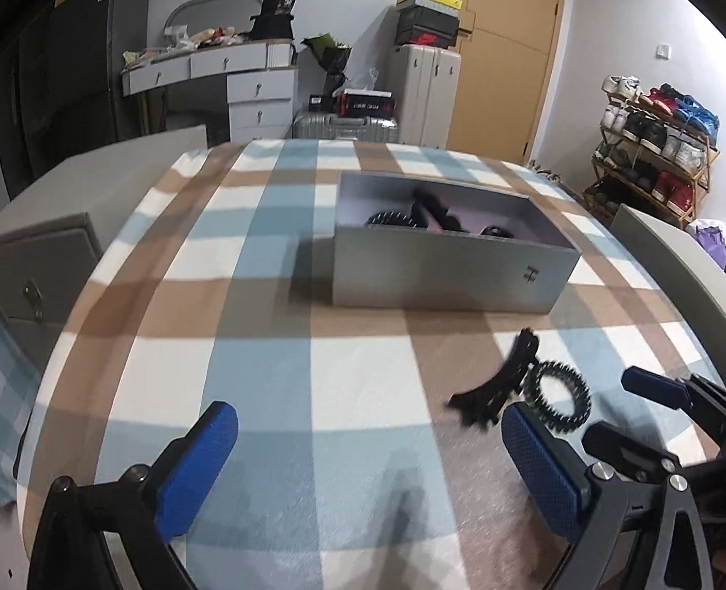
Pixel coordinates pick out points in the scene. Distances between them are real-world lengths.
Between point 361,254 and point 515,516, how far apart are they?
17.4 cm

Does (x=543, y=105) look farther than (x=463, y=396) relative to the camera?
Yes

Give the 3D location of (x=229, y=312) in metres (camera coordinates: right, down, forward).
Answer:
(-0.093, 0.011, 0.209)

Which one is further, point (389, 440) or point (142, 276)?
point (142, 276)

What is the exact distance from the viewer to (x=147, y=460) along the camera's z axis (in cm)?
12.3

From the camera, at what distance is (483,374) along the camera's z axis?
0.619 ft

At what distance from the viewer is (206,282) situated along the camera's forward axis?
23.0cm

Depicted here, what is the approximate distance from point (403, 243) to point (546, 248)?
103mm

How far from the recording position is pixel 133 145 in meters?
0.432

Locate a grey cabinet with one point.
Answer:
(32, 269)

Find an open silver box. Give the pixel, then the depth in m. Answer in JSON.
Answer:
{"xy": [447, 273], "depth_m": 0.207}

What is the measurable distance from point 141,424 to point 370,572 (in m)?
0.144

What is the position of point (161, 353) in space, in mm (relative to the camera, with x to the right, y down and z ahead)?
(-132, 36, 176)

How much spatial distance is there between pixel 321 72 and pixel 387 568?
211.3 centimetres

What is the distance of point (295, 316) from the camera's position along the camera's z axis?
21.3cm

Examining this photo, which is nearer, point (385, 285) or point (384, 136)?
point (385, 285)

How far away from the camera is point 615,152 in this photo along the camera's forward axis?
3.743 feet

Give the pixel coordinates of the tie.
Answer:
[557,395]

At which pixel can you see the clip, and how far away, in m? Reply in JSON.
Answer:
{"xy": [500, 383], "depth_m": 0.173}

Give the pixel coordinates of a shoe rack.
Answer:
[652, 150]

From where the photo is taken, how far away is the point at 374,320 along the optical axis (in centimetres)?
21.6

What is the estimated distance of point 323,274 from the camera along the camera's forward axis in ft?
0.818
